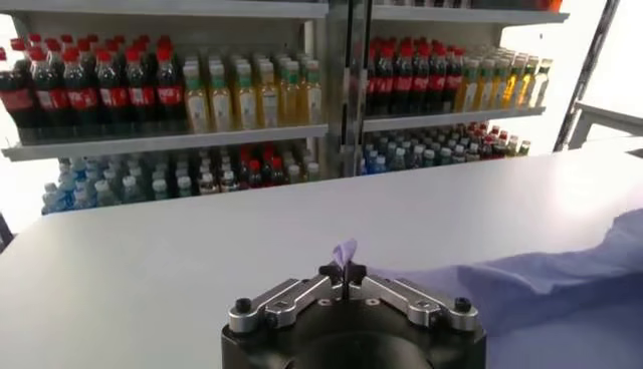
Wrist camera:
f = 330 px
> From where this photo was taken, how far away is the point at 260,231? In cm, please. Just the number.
45.8
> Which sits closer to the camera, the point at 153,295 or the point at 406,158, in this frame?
point at 153,295
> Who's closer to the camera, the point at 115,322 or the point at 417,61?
point at 115,322
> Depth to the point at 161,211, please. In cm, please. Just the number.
49.1
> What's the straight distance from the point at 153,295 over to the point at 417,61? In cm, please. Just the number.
110.6
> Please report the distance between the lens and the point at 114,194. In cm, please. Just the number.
99.2
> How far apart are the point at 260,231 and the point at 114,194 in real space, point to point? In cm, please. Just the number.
76.1
